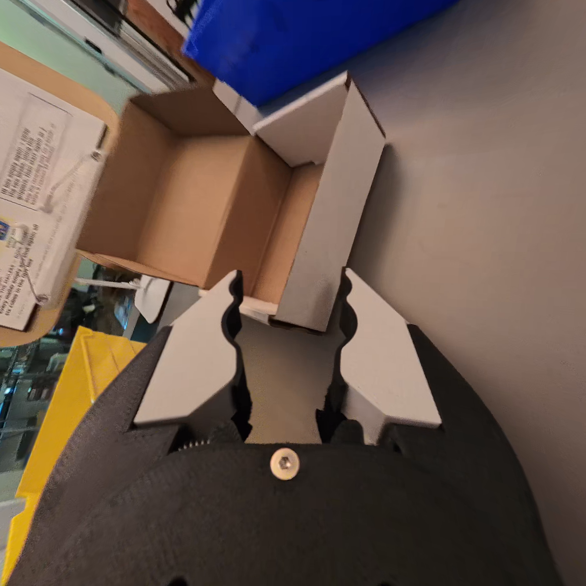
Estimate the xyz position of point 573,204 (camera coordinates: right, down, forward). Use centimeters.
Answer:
(12.4, -3.9, 10.8)

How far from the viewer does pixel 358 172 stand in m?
0.166

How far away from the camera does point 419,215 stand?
154 millimetres

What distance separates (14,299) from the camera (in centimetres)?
30.3

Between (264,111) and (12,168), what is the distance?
31.3cm

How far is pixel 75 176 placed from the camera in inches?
12.22

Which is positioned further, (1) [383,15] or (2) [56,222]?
(2) [56,222]

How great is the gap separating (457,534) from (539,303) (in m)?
0.111

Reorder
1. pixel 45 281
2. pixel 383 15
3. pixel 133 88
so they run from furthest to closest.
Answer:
pixel 133 88, pixel 45 281, pixel 383 15

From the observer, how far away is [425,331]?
5.34 inches

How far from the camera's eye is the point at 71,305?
4329 millimetres

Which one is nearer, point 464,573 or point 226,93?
point 464,573

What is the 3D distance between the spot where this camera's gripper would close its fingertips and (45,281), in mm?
335

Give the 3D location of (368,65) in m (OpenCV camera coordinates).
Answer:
(0.067, -0.202, 0.219)

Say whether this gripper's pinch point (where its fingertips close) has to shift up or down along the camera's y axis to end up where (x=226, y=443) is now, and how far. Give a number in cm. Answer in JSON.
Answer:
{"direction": "down", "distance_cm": 4.9}

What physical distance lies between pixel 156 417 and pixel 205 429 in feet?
0.043

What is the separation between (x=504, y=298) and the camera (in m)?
0.116

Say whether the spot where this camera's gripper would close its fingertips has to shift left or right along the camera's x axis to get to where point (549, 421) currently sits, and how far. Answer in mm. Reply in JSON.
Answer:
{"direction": "right", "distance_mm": 102}

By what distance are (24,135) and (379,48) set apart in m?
0.401

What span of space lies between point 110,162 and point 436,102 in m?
0.270

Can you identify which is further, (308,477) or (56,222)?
(56,222)

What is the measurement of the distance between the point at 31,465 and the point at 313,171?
45.9 centimetres

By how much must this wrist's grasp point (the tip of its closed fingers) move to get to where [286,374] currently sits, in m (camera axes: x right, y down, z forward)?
(-0.005, 0.079, 0.042)

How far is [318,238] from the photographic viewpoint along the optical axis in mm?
152

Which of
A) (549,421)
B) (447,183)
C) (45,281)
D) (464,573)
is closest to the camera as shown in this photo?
(464,573)

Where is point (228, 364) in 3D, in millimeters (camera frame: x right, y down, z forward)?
(-20, 22, 77)

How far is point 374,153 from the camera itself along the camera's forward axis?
0.173 metres
